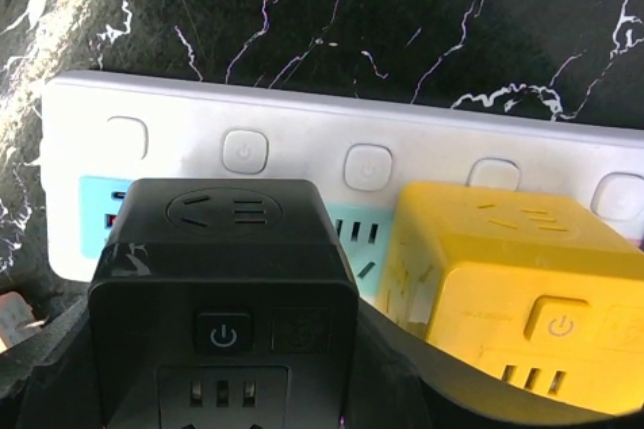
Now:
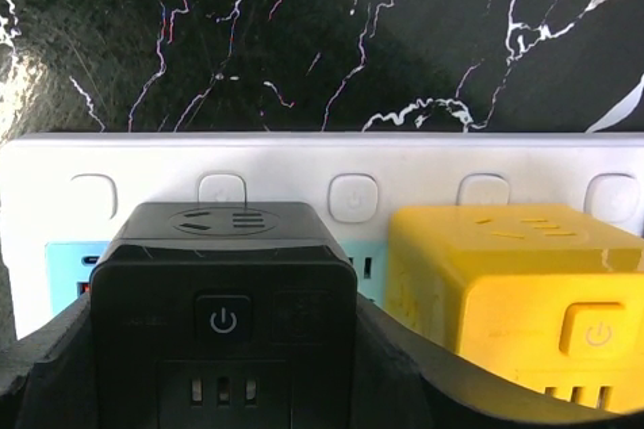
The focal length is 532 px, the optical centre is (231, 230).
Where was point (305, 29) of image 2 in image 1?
[410, 2]
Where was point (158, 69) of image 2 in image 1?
[261, 28]
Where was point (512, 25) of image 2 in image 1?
[623, 17]
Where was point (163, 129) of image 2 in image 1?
[257, 86]
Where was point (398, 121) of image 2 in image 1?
[487, 103]
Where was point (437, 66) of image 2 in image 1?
[537, 53]
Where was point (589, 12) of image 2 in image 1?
out of view
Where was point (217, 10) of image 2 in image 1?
out of view
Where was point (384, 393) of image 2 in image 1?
on the gripper
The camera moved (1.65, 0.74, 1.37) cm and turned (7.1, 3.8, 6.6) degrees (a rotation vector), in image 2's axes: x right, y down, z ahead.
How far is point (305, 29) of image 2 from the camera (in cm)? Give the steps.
Same point in image 1: (410, 2)
Lens distortion: small
Corrected for the turn = (410, 2) rotated by (-7.1, -3.8, -6.6) degrees = (343, 64)
Shift in x = 343 - 305 = 38 px
Pixels from centre = 343 - 231 = 112 px
Depth = (focal length · move right - pixels from centre · move ahead) / shift = (532 · 1.65 - 112 · 1.37) / 38 = (877.8 - 153.44) / 38 = 724.36 / 38 = 19.1 cm
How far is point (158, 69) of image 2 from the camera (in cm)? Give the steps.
Same point in image 1: (261, 28)
Lens distortion: small
Corrected for the turn = (261, 28) rotated by (-7.1, -3.8, -6.6) degrees = (206, 100)
Shift in x = 206 - 158 = 48 px
Pixels from centre = 206 - 231 = -25 px
Depth = (focal length · move right - pixels from centre · move ahead) / shift = (532 · 1.65 - (-25) · 1.37) / 48 = (877.8 - (-34.25)) / 48 = 912.05 / 48 = 19.0 cm
